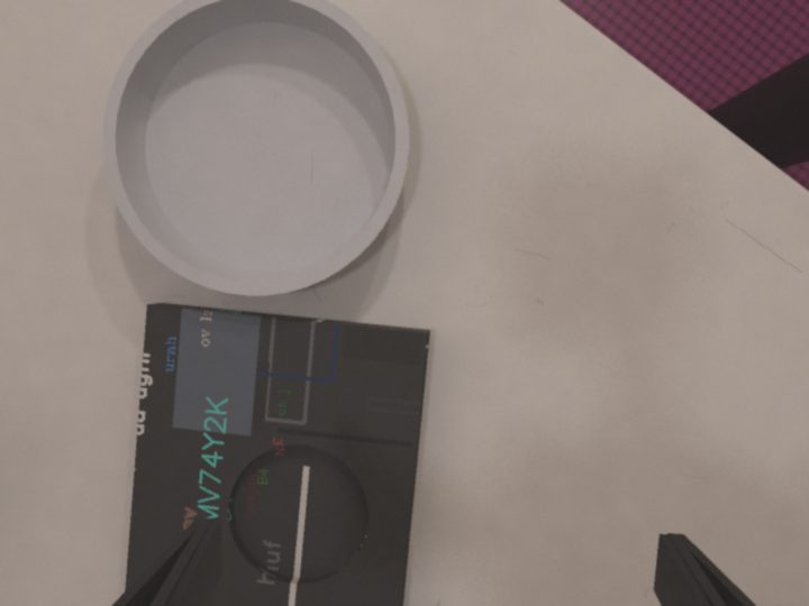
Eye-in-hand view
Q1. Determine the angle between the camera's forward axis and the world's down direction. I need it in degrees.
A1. approximately 5°

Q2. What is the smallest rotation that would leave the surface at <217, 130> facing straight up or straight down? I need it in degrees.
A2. approximately 0°

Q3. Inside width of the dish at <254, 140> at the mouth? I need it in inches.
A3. approximately 2.7 inches

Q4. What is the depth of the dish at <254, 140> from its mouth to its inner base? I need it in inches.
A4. approximately 0.5 inches

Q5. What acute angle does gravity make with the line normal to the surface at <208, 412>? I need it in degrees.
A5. approximately 0°

